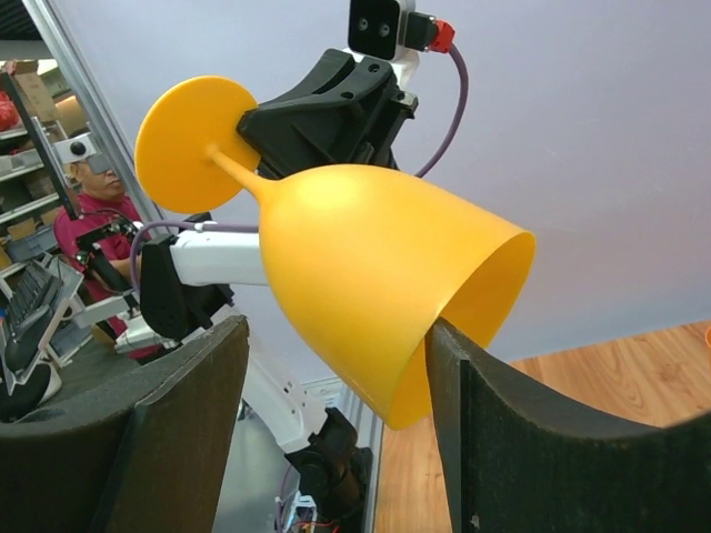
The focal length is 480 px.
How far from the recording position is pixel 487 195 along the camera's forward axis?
0.77 m

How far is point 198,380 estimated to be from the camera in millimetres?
101

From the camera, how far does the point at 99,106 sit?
78.4 cm

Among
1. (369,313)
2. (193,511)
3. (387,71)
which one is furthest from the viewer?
(387,71)

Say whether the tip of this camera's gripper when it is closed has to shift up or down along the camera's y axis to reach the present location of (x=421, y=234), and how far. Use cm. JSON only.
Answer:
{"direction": "up", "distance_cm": 2.9}

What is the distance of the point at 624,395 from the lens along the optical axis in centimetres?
66.9

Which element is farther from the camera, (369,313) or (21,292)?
(21,292)

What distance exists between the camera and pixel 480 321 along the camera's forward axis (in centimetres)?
20.5

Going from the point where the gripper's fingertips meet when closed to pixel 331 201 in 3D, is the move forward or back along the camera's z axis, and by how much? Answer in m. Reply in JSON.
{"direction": "forward", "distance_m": 0.023}

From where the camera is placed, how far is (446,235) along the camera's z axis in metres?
0.15

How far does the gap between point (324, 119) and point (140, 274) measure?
1.072 feet

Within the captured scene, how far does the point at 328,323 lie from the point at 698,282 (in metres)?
0.84

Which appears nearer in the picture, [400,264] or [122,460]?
[122,460]

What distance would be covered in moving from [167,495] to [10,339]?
2.824 feet

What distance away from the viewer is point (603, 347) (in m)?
0.77

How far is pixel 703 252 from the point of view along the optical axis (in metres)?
0.75

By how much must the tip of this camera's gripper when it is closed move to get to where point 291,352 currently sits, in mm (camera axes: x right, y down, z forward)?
(-119, 151, 792)

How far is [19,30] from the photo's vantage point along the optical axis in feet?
13.73

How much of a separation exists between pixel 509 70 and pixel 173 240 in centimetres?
52.0

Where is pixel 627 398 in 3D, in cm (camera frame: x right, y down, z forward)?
(37.8, 18.3, 66.2)

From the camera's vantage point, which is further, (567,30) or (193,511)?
(567,30)

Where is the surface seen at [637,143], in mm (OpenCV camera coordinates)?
(418, -182, 703)

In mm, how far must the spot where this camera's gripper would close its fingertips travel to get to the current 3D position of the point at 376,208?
44

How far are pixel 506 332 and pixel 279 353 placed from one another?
0.43 meters

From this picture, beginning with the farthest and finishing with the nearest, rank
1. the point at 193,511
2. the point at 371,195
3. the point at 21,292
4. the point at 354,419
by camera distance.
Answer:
the point at 21,292 > the point at 354,419 > the point at 371,195 > the point at 193,511

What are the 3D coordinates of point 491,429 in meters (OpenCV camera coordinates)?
(0.022, 0.026, 0.077)

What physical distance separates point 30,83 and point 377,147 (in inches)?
196.74
